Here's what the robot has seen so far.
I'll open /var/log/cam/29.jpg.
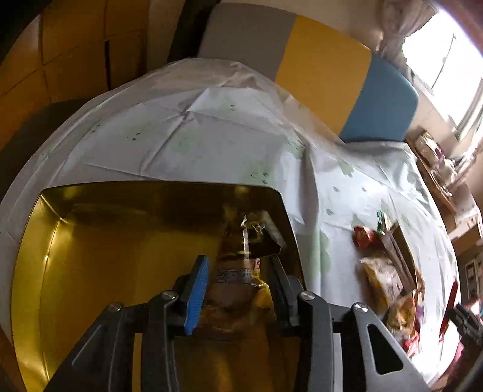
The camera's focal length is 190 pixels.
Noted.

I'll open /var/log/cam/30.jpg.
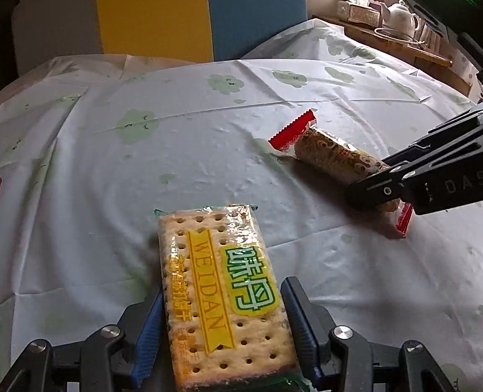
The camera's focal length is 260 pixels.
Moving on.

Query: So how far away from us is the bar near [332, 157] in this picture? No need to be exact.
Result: 17 cm
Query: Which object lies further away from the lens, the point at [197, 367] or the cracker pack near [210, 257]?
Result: the cracker pack near [210, 257]
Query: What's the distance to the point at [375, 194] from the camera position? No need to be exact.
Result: 15 cm
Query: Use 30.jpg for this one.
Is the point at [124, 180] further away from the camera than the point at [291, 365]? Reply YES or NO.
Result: YES
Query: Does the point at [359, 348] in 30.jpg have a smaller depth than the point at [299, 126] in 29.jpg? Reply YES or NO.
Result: YES
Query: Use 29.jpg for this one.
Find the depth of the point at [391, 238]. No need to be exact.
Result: 20 cm
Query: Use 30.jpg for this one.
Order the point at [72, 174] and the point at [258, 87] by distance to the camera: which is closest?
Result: the point at [72, 174]
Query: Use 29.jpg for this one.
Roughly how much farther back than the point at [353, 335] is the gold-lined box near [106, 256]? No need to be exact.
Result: 10 cm
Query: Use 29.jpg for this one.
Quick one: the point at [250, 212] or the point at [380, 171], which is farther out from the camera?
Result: the point at [380, 171]
